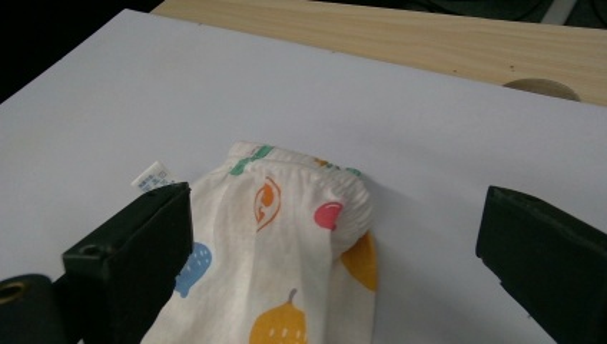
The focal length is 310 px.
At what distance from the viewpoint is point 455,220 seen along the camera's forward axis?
15.4 centimetres

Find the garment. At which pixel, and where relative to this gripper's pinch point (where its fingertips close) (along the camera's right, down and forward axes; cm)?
[301,215], offset (-0.9, 0.9, 1.4)

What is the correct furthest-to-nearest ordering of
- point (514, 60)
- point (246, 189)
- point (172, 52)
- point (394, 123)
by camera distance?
point (172, 52), point (514, 60), point (394, 123), point (246, 189)

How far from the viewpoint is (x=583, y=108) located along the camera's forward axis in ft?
0.543

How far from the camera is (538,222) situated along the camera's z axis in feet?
0.232

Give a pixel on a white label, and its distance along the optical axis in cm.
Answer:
(153, 177), 18.6 cm

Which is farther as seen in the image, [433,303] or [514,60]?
[514,60]

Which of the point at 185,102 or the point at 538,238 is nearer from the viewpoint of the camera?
the point at 538,238

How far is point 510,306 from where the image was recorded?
12.8 cm

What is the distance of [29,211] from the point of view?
0.868 ft

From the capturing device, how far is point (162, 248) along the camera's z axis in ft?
0.241

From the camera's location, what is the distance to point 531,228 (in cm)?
7.2

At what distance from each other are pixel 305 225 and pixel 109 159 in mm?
229

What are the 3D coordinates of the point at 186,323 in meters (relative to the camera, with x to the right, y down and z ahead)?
(-0.056, 0.073, 0.149)

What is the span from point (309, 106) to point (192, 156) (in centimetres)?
9.8

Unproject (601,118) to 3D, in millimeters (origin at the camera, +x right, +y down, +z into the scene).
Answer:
(155, -28, 160)

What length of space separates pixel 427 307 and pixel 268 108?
0.176 m

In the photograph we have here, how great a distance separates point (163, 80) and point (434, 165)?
0.280 meters

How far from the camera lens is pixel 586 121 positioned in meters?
0.161
